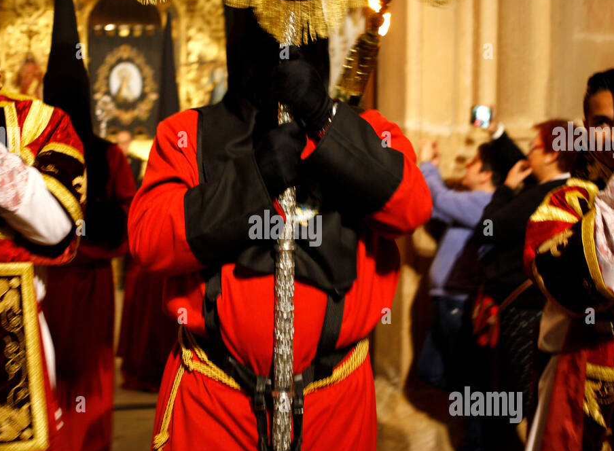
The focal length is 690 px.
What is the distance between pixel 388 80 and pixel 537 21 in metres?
0.98

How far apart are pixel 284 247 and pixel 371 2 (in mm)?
811

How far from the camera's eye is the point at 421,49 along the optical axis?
14.9ft

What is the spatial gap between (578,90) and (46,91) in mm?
3081

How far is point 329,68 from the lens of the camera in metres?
2.09

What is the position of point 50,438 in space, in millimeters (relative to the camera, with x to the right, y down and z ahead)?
(-811, 673, 2144)

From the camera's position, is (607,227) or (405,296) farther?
(405,296)

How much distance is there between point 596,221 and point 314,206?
2.75ft

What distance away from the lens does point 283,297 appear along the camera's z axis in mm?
1765

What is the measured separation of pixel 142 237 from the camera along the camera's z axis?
1.76 metres

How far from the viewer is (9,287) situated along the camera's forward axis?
7.04 ft

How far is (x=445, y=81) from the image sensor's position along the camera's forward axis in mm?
4543

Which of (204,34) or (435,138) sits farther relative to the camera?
(204,34)

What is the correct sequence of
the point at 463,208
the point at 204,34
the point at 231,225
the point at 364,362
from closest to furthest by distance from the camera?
the point at 231,225 < the point at 364,362 < the point at 463,208 < the point at 204,34

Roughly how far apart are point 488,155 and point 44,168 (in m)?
2.88

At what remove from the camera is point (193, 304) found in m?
1.84

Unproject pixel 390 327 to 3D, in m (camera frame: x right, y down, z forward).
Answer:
(0.55, 0.68, 4.63)

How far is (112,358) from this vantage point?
3.82 m

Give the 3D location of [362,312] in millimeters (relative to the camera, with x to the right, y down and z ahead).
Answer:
(150, 236, 1888)

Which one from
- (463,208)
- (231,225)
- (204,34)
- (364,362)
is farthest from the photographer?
(204,34)

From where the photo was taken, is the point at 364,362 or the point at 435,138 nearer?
the point at 364,362

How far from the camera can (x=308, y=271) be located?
1.84 meters

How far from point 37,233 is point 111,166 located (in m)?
1.72
